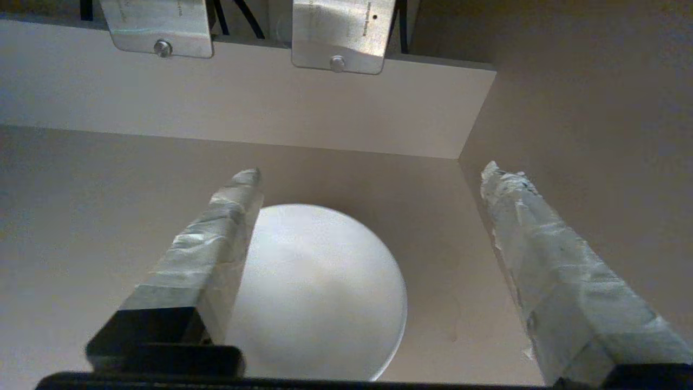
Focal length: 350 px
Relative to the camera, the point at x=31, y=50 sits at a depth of 291 millimetres.
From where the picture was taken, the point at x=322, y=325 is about 221 millimetres away.
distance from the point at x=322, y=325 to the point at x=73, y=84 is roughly 308 millimetres
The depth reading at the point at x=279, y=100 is 330 millimetres.
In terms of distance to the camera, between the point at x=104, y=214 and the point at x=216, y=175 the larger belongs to the point at x=216, y=175.
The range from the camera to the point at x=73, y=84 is 312 millimetres.
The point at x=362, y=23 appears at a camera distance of 283 millimetres.
